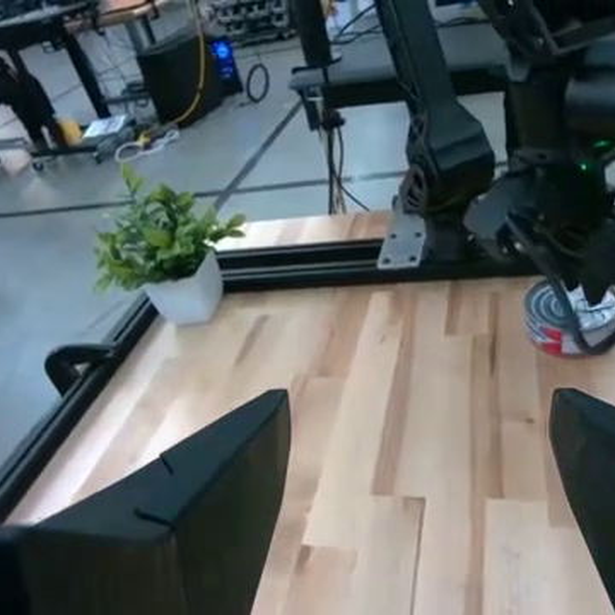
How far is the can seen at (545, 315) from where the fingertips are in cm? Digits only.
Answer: 42.3
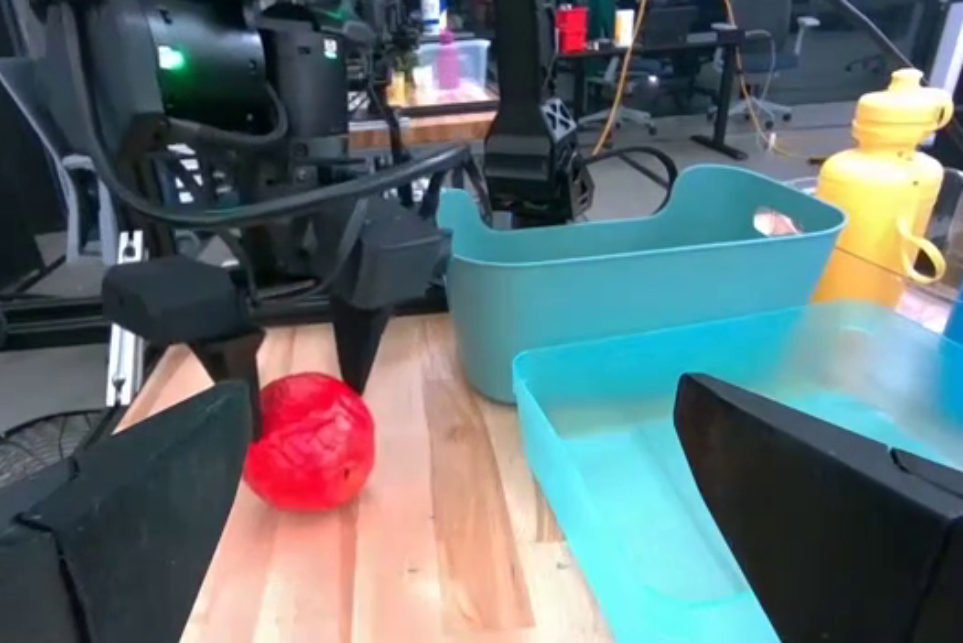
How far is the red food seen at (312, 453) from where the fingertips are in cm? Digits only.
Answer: 23.1
